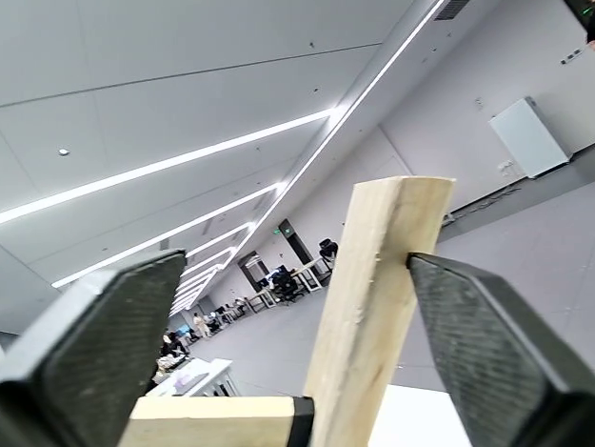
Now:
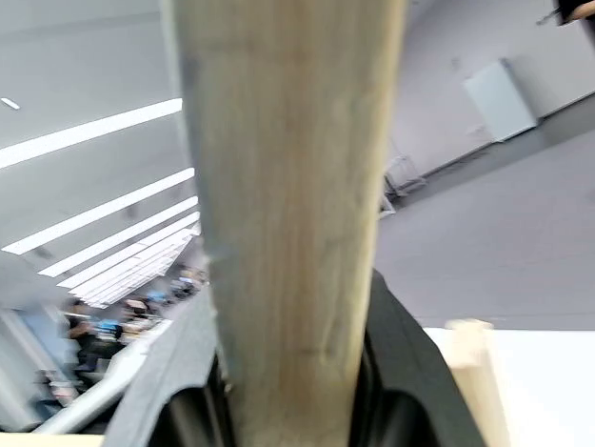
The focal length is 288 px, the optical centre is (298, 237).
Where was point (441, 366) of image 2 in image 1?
on the gripper
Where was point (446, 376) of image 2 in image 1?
on the gripper
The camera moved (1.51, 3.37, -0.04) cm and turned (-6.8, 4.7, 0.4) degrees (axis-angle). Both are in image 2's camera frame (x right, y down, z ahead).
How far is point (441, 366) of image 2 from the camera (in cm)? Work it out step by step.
In image 1: it moves with the camera, so can't triangulate
Depth ≈ 6.2 cm
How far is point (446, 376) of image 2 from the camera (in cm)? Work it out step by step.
In image 1: it moves with the camera, so can't triangulate
Depth ≈ 6.0 cm
